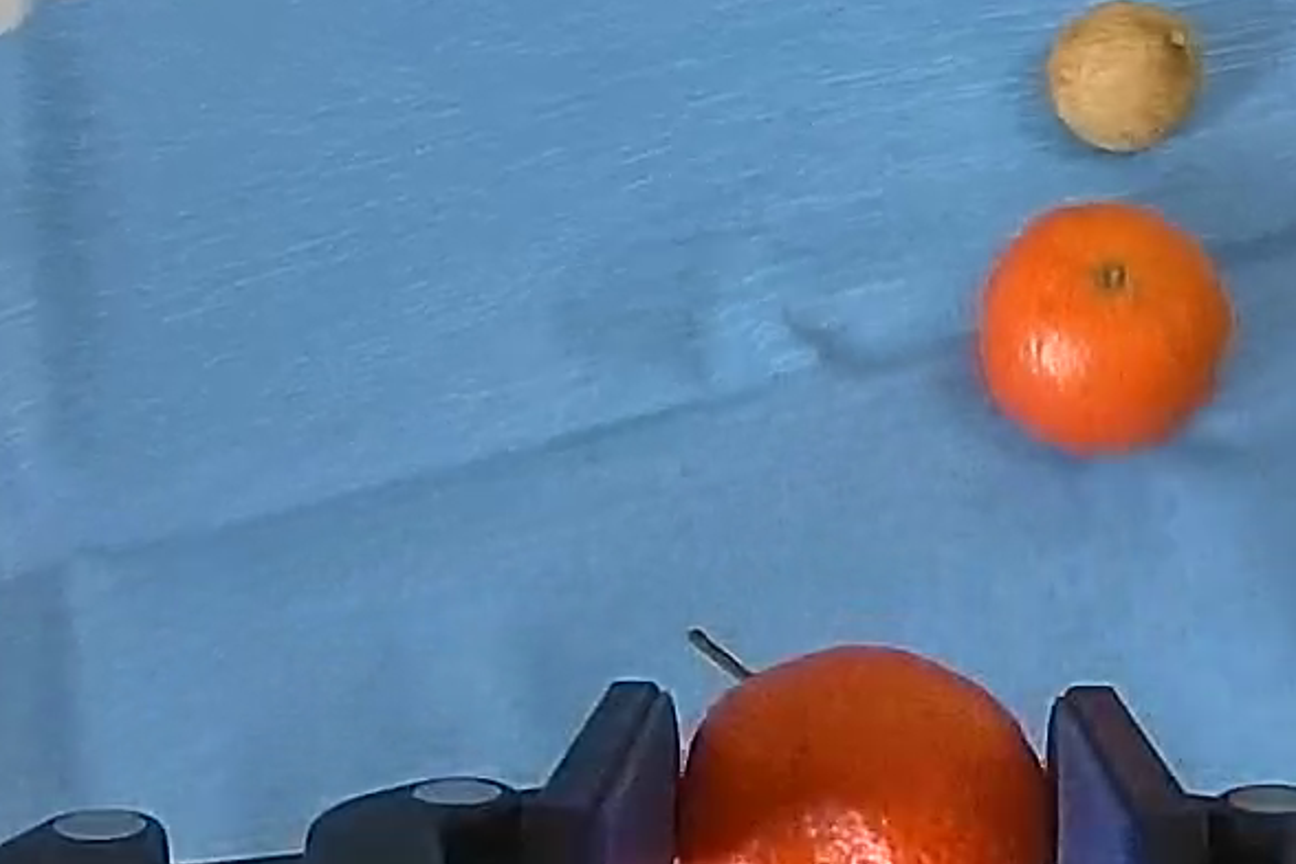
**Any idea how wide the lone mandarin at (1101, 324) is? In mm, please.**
36 millimeters

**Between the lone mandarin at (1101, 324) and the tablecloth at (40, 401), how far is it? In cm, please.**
16.8 centimeters

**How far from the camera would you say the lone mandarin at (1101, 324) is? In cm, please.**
23.3 centimeters

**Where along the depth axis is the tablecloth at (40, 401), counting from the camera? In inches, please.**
9.5 inches

